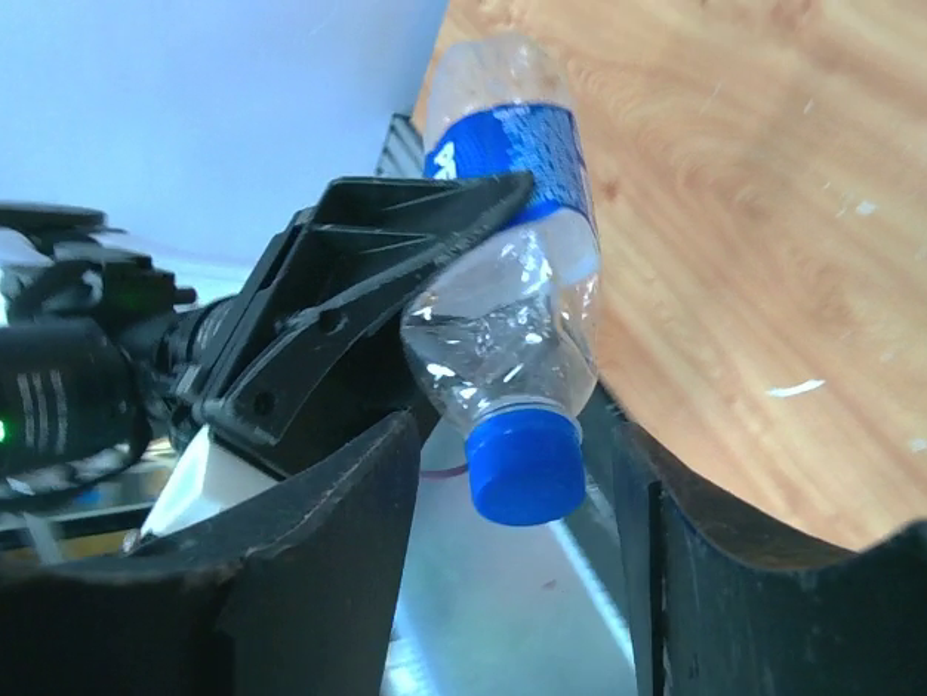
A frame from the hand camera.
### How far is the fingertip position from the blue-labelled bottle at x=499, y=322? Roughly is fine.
4 centimetres

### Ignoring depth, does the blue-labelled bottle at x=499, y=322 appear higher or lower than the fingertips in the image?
higher

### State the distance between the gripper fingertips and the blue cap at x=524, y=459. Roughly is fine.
1 centimetre

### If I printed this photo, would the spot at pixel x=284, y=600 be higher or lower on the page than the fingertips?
lower

